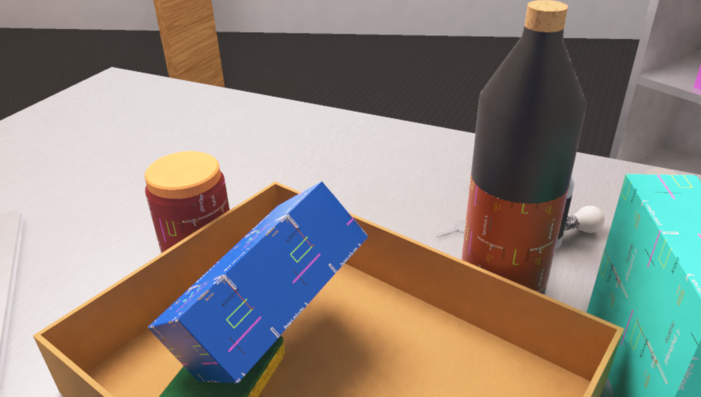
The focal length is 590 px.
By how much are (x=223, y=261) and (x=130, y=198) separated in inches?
13.78

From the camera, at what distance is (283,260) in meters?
0.479

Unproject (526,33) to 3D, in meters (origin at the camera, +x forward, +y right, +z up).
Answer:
(0.460, 0.139, 0.130)

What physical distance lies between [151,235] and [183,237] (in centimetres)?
12.8

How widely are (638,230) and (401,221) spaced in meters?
0.319

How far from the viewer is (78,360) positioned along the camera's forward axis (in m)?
0.542

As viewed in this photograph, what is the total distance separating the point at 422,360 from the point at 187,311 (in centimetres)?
23.9

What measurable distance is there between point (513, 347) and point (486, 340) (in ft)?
0.087

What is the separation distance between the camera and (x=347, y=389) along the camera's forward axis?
1.745ft

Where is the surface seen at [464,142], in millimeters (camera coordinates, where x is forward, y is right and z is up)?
(916, 178, 87)

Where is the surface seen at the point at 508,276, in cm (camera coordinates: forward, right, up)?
(55.2, 14.9, -7.4)

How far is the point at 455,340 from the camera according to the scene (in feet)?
1.896

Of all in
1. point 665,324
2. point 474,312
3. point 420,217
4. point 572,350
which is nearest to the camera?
point 665,324

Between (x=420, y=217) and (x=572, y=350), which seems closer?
(x=572, y=350)

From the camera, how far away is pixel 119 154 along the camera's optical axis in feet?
2.985

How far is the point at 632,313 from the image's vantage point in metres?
0.488

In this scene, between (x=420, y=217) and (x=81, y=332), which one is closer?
(x=81, y=332)

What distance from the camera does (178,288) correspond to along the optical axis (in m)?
0.616

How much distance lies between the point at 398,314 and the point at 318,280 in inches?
5.88

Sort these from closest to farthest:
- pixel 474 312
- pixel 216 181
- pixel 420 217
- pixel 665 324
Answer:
1. pixel 665 324
2. pixel 474 312
3. pixel 216 181
4. pixel 420 217

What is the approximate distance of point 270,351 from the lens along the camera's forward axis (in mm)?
539

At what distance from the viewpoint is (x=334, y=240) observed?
50.9cm
